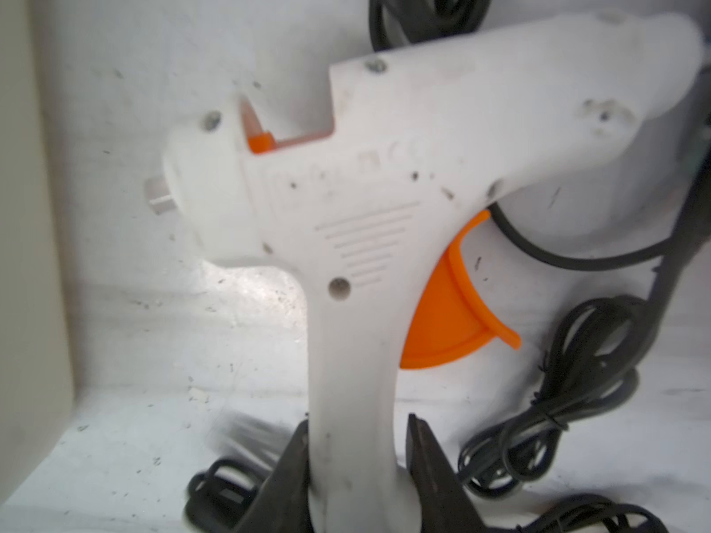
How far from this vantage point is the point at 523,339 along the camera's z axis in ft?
0.381

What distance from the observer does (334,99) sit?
0.061 meters

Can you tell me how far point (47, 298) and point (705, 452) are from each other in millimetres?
278

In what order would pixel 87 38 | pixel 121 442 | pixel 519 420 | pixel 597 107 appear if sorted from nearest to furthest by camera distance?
1. pixel 597 107
2. pixel 87 38
3. pixel 519 420
4. pixel 121 442

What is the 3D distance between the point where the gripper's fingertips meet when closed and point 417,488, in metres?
0.024

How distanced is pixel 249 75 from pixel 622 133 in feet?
0.316

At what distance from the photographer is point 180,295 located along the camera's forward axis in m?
0.115

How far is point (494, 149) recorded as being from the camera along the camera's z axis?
2.37 inches

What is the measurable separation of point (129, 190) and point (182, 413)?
9.1 cm

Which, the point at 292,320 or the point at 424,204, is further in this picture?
the point at 292,320

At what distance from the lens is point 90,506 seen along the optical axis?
15.8 cm

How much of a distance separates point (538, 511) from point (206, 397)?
16.9 centimetres

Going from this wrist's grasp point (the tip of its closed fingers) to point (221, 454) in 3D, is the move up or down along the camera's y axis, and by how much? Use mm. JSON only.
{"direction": "down", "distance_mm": 32}

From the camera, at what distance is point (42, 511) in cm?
16.1

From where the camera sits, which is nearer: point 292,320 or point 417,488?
point 417,488

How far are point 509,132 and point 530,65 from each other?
0.045ft

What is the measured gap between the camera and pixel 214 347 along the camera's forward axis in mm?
123

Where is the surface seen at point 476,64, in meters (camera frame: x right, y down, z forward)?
(0.025, -0.039, 0.060)

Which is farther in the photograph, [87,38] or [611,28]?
[87,38]

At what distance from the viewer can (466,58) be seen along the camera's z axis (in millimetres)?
61

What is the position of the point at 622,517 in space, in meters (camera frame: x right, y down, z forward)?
(0.126, 0.110, 0.136)

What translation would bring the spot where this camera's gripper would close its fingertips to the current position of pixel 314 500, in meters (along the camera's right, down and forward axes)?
(-0.013, 0.001, -0.024)

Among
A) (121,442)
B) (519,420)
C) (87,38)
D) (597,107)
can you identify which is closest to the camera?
(597,107)

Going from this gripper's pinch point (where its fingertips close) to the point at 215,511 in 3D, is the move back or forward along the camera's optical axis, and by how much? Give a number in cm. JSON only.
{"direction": "forward", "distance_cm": 2.0}

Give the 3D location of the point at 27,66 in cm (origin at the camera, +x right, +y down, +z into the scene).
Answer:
(-9.6, -5.5, 9.1)

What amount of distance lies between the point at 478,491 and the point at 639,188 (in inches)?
5.12

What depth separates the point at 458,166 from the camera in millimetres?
60
